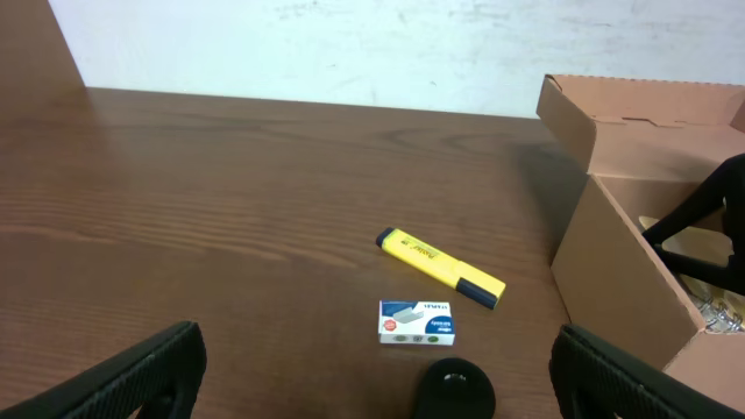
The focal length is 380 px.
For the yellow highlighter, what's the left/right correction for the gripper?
2.6 inches right, approximately.
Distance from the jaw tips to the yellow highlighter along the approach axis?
Approx. 7.2 inches.
